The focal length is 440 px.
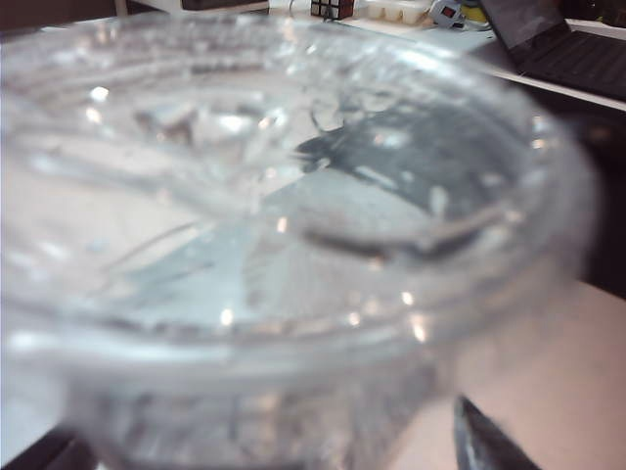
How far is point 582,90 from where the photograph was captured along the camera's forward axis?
532mm

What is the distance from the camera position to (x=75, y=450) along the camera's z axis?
3.29 inches

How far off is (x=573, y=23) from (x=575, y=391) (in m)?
0.850

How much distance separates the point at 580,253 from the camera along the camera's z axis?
10.69 inches

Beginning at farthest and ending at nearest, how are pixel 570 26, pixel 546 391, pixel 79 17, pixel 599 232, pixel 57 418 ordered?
pixel 570 26
pixel 79 17
pixel 599 232
pixel 546 391
pixel 57 418

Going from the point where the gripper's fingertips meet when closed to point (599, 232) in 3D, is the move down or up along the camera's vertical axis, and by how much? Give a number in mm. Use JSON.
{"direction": "up", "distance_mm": 40}

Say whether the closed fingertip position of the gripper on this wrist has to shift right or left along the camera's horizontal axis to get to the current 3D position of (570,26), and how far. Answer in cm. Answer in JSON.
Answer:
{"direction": "right", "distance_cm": 45.1}

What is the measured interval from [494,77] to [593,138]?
0.208 m

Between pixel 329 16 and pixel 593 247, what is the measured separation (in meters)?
0.647

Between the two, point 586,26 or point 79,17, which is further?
point 586,26

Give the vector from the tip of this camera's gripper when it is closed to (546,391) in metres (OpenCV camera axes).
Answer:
(0.098, 0.023, 0.082)

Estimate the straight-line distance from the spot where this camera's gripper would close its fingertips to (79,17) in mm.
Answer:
629

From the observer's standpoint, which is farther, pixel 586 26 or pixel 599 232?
pixel 586 26

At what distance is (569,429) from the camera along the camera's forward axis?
164 mm

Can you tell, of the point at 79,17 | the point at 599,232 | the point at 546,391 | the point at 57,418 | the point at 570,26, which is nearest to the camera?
the point at 57,418

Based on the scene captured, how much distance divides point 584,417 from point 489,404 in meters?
0.036

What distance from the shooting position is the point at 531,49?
633 mm

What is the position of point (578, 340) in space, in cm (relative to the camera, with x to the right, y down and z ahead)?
(11.6, 4.7, 20.1)

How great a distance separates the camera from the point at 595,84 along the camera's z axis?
20.93 inches

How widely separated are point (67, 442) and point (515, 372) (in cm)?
16.3

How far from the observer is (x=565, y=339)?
201 mm

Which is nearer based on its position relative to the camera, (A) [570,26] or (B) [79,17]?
(B) [79,17]

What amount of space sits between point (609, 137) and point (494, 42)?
1.329 ft

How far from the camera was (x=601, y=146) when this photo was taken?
14.90 inches

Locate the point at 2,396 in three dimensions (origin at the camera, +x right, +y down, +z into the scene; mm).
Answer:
(-115, 58, 160)

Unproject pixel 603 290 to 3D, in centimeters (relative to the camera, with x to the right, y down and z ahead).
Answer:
(15.1, 2.9, 23.9)

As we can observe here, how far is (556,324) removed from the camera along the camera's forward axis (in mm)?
209
